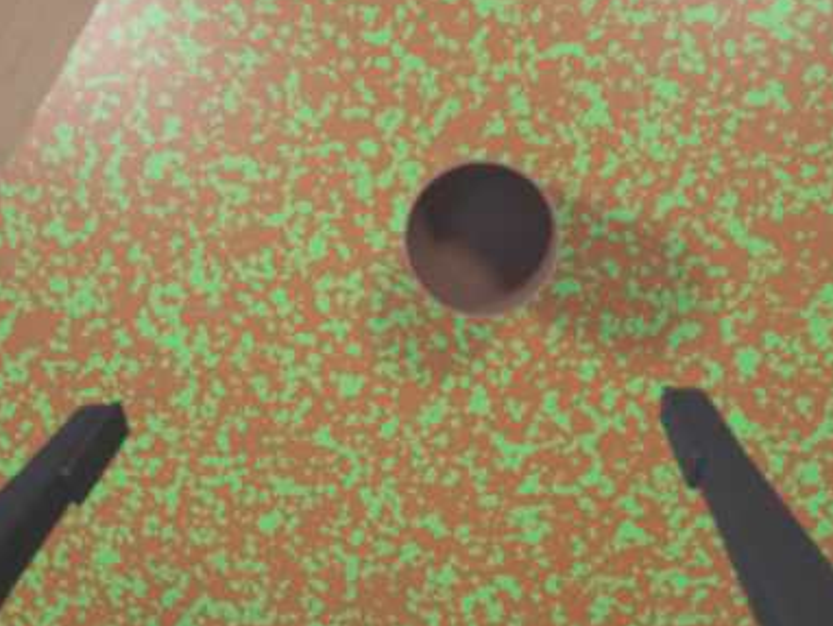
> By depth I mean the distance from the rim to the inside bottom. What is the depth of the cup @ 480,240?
Approx. 60 mm
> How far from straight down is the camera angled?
Approx. 14°
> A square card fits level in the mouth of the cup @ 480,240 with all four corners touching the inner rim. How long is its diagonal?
Approx. 55 mm
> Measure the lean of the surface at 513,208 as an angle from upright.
Approx. 90°
